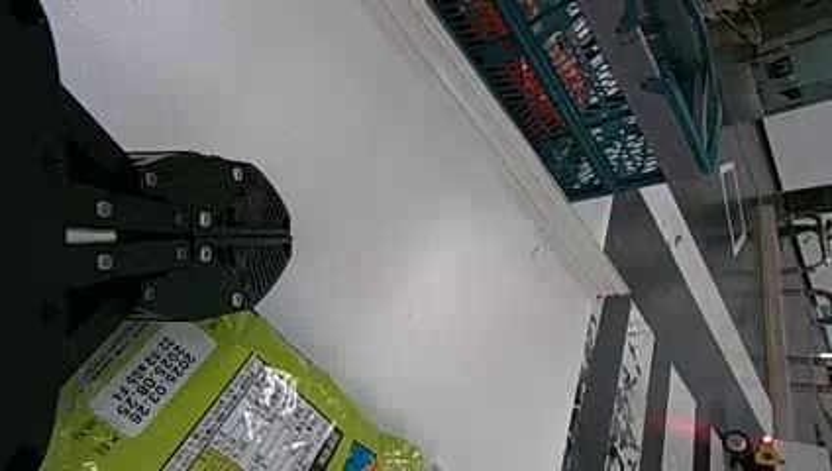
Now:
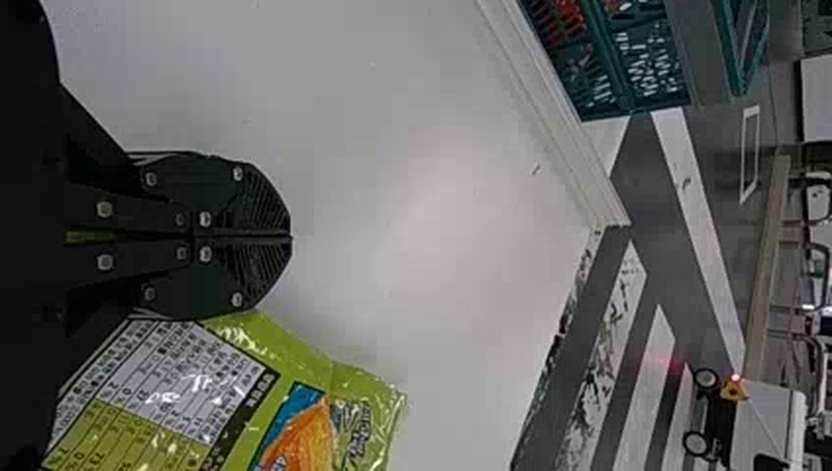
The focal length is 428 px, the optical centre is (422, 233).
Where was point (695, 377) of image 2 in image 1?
[725, 442]
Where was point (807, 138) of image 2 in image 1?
[785, 187]
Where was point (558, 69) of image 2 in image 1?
[543, 159]
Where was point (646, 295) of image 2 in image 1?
[657, 356]
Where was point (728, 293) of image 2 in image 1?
[741, 347]
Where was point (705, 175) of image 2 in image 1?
[694, 231]
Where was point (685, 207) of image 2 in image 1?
[681, 262]
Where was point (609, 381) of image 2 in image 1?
[634, 453]
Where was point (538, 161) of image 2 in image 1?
[536, 243]
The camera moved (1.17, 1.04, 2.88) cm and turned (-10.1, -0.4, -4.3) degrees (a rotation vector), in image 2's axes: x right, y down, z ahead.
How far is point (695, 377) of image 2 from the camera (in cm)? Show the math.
Match in image 1: (725, 442)
Lens distortion: small
Corrected for the turn = (725, 442) rotated by (10.1, 0.4, 4.3) degrees = (695, 376)
Disparity in y = 376 − 377 = -1 px, too small to triangulate
Estimated depth ≈ 370.8 cm
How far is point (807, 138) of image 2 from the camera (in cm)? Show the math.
Match in image 1: (785, 187)
Lens distortion: small
Corrected for the turn = (785, 187) rotated by (10.1, 0.4, 4.3) degrees = (806, 137)
Disparity in x = 806 − 807 = -1 px, too small to triangulate
Estimated depth ≈ 747.7 cm
